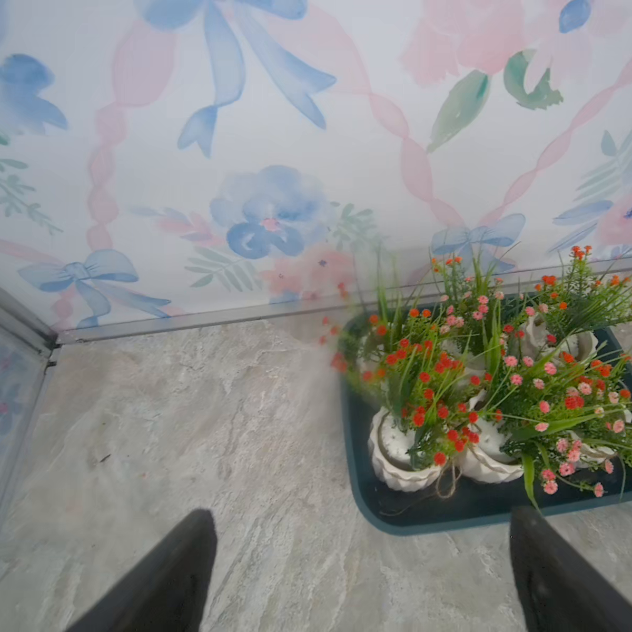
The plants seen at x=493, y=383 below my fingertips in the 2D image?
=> no
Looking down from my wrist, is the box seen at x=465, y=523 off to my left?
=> no
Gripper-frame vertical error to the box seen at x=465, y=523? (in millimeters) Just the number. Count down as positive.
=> 231
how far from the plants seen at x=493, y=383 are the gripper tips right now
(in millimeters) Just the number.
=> 280
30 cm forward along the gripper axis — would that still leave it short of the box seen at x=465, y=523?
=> no
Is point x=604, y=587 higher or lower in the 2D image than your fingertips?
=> lower
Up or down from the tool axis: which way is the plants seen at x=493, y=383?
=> down
